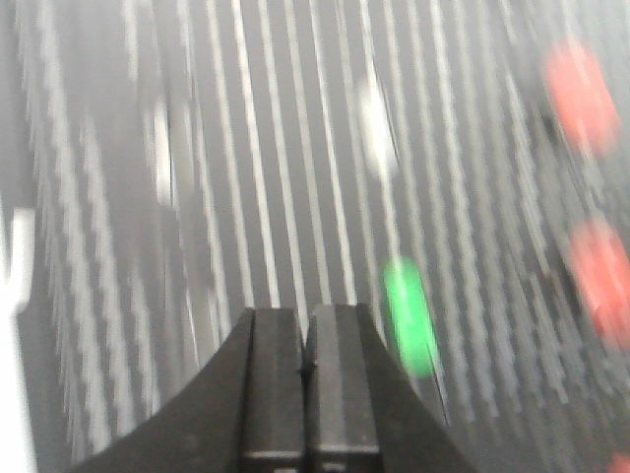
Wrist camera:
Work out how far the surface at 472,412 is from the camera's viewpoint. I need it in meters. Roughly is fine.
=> Roughly 0.31 m.
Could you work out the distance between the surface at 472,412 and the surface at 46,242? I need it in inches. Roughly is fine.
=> Roughly 11 in.
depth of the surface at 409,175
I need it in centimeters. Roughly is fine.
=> Roughly 31 cm.
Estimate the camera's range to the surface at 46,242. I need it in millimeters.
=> Roughly 285 mm.
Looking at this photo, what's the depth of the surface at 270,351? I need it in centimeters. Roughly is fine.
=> Roughly 10 cm.
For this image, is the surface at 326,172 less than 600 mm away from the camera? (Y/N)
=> Y.
